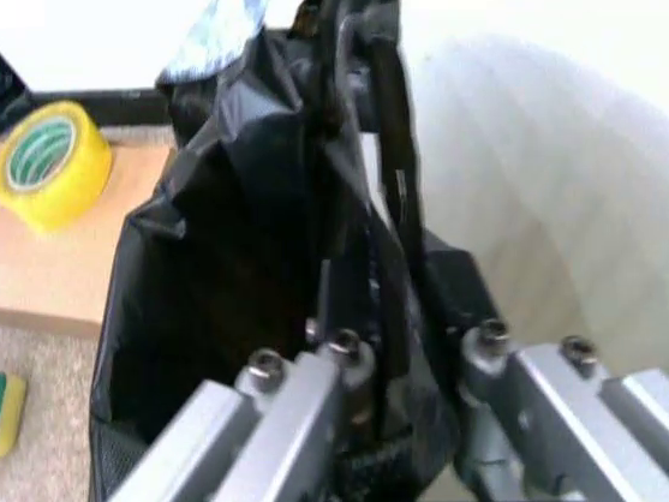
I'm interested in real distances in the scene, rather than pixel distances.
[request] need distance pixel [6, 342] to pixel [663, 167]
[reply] 0.660 m
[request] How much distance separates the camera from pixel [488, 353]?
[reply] 0.090 m
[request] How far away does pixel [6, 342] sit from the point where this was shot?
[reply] 0.499 m
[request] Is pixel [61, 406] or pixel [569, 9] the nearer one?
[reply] pixel [569, 9]
